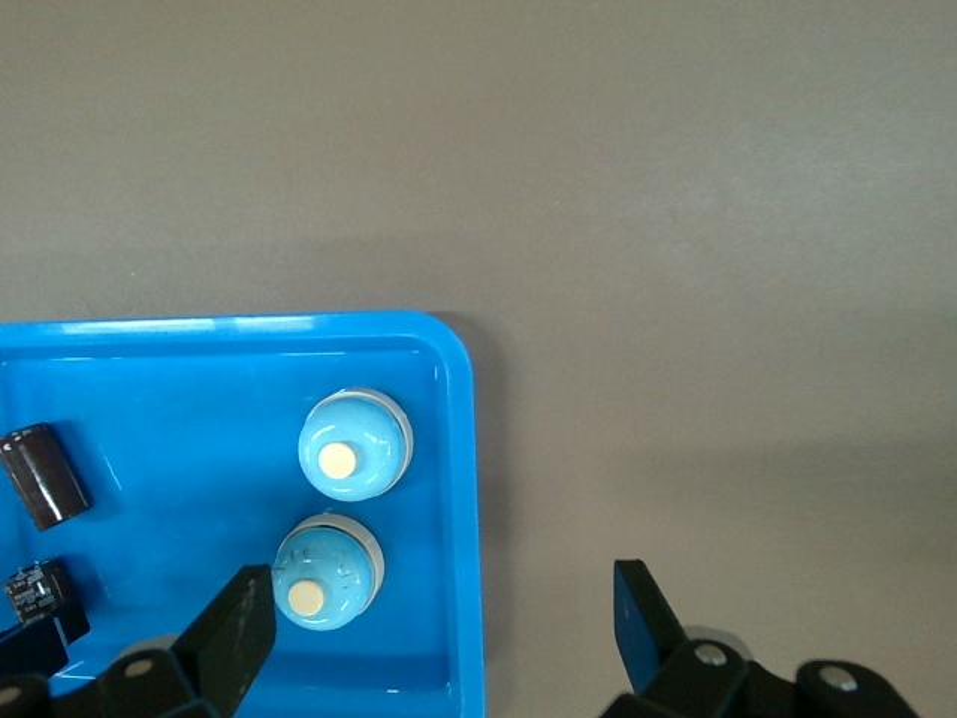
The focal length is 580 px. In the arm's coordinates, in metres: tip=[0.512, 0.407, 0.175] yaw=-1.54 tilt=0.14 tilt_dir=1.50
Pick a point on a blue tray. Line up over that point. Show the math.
Blue tray: pixel (177, 415)
Spot straight below the gripper: (501, 433)
Offset right in the picture ≈ -0.200 m
Offset up in the picture ≈ 0.010 m
Picture right, in the arm's axes = (cos(yaw), sin(yaw)) = (cos(-1.54), sin(-1.54)) = (0.031, -1.000)
Picture up, in the arm's axes = (-sin(yaw), cos(yaw)) = (1.000, 0.031)
Move = offset right × picture right + offset up × picture up = -0.200 × (0.031, -1.000) + 0.010 × (1.000, 0.031) = (0.004, 0.200) m
New position = tip + move = (0.512, 0.407) + (0.004, 0.200) = (0.516, 0.607) m
Distance to move = √(0.004² + 0.200²) = 0.200 m
Lined up already (within 0.02 m)? 0.200 ≥ 0.02, so no
